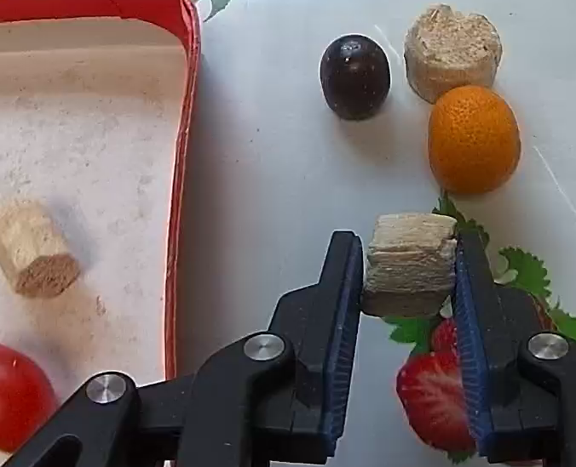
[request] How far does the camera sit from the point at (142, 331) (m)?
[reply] ~0.160m
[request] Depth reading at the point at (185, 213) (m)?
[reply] ~0.175m
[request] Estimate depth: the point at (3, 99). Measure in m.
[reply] ~0.189m
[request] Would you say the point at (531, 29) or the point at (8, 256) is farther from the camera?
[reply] the point at (531, 29)
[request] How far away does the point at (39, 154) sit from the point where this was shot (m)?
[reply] ~0.180m
